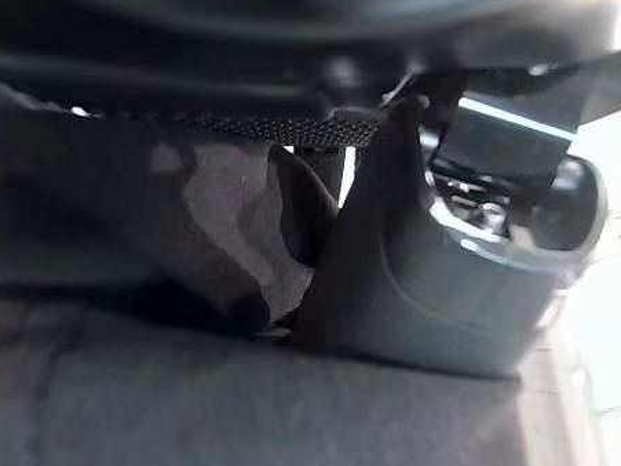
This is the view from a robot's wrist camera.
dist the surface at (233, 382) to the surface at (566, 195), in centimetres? Approximately 5.5 centimetres.
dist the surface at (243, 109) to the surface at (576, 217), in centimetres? Approximately 5.3 centimetres.
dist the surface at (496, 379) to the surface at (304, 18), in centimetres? Approximately 5.6 centimetres.
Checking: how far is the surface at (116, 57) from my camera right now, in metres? Approximately 0.052 metres.
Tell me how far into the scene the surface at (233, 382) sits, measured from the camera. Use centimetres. Approximately 5.2 centimetres.
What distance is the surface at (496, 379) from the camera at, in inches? Approximately 2.5 inches.
